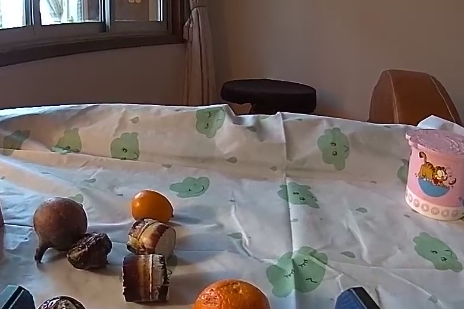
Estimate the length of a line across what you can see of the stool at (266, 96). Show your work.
Actual size ≈ 57.9 cm
Edge pixels: (220, 96), (316, 96)
Apparent size = 316 - 220 = 96 px
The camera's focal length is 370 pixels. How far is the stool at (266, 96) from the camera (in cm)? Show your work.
Depth = focal length * actual size / apparent size = 370 * 57.9 / 96 = 223.2 cm
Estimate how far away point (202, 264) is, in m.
0.29
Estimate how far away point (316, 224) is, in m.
0.34
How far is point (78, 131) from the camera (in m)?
0.53
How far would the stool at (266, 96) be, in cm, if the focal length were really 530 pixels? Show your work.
Depth = focal length * actual size / apparent size = 530 * 57.9 / 96 = 319.7 cm
